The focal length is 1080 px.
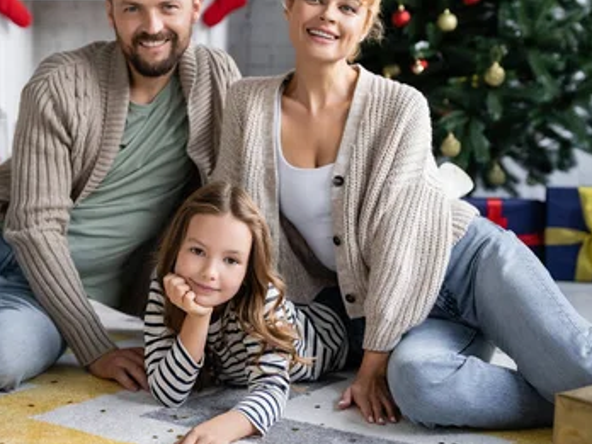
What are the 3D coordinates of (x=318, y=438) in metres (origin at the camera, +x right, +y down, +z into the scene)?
(0.04, 0.35, 1.80)

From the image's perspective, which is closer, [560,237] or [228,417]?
[228,417]

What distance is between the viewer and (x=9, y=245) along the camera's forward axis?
219cm

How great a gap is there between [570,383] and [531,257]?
0.80ft

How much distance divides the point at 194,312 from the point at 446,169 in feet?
3.11

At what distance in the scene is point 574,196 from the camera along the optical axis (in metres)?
3.46

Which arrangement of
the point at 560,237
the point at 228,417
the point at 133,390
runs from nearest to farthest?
the point at 228,417, the point at 133,390, the point at 560,237

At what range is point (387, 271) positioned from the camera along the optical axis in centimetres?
190

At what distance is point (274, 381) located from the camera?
188cm

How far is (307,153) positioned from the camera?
6.62ft

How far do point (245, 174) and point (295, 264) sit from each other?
21 centimetres

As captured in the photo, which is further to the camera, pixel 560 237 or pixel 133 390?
pixel 560 237

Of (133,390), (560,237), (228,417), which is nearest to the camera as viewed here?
(228,417)

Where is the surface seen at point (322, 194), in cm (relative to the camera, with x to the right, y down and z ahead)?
(5, -5, 199)

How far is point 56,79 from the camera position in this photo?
7.00 feet

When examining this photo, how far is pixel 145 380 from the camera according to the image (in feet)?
6.68

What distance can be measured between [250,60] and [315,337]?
2.65m

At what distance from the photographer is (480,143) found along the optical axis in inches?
134

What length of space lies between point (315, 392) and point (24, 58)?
9.26 ft

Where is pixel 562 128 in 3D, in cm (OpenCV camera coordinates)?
(93, -33, 385)

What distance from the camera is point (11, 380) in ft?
6.59

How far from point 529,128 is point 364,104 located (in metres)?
1.72

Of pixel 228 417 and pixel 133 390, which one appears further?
pixel 133 390
